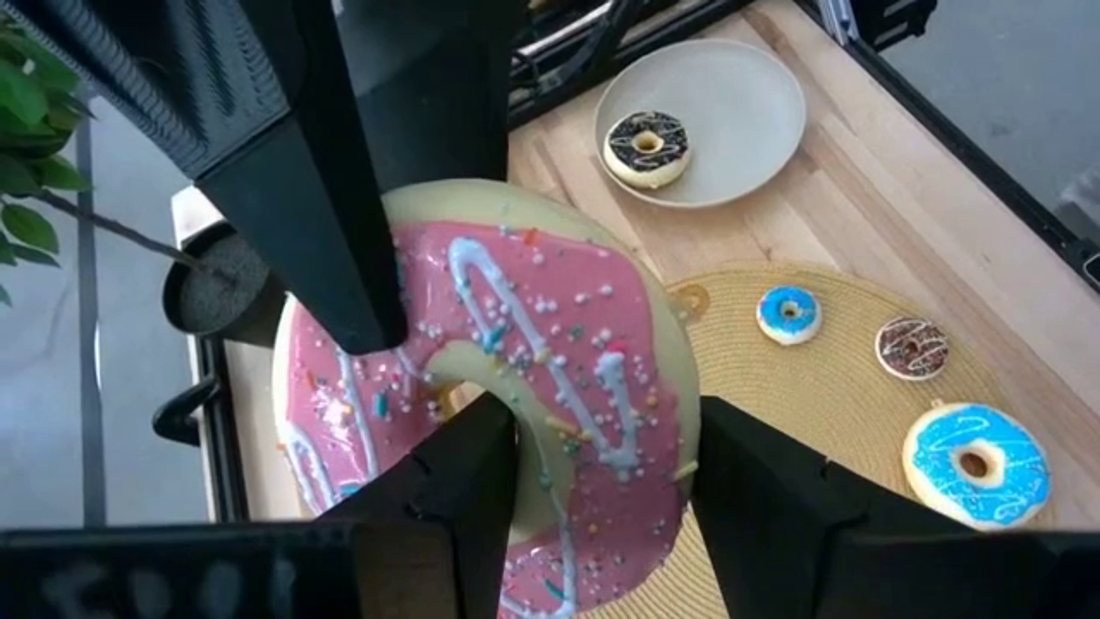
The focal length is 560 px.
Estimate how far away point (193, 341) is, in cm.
59.9
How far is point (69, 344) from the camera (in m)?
1.916
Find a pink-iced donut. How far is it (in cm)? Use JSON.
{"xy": [543, 324], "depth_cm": 8.0}
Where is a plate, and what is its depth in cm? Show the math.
Position in the image: (715, 83)
Edge pixels: (595, 123), (805, 123)
Span in the image = 805 - 595 = 210 px
Actual span ≈ 19.7 cm
Distance = focal length * actual span / span in the image = 560 * 19.7 / 210 = 52.5 cm
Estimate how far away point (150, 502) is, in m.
1.577
